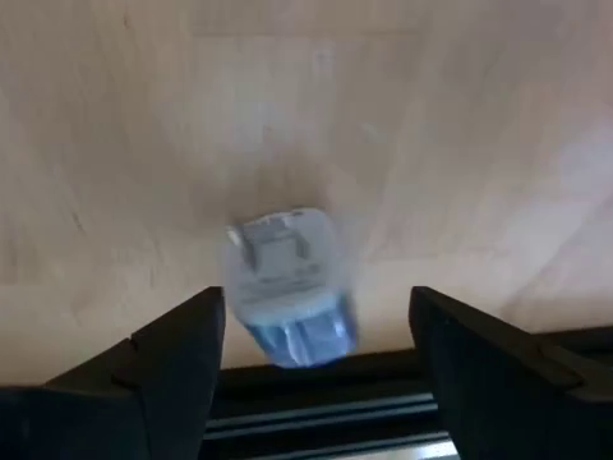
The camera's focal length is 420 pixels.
My fingers reach the blue charger at (x=285, y=284) once I move 0.8 cm left, 0.2 cm up and 0.6 cm forward.
